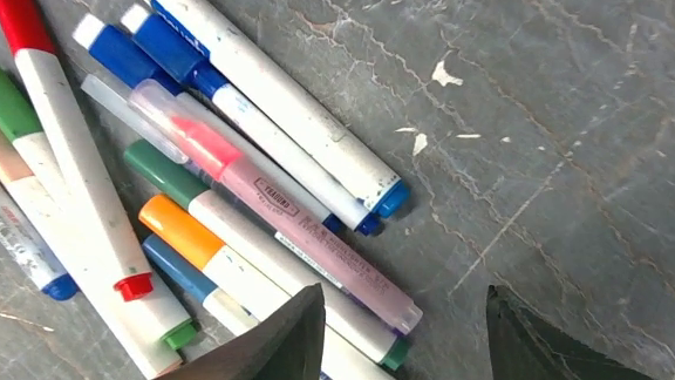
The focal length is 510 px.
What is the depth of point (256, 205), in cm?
16.6
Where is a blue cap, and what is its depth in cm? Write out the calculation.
Pixel: (188, 277)
Endpoints: (144, 239), (208, 295)
Size in pixels = √((208 − 144)² + (295 − 239)²) = 85 px
Real size ≈ 3.0 cm
Depth = focal length × real size / size in pixels = 510 × 3.0 / 85 = 18.0 cm
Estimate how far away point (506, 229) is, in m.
0.18
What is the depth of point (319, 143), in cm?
17.0
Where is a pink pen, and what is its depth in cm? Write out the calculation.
Pixel: (184, 120)
Endpoints: (141, 82), (415, 325)
Size in pixels = √((415 − 141)² + (325 − 82)²) = 366 px
Real size ≈ 12.1 cm
Depth = focal length × real size / size in pixels = 510 × 12.1 / 366 = 16.9 cm
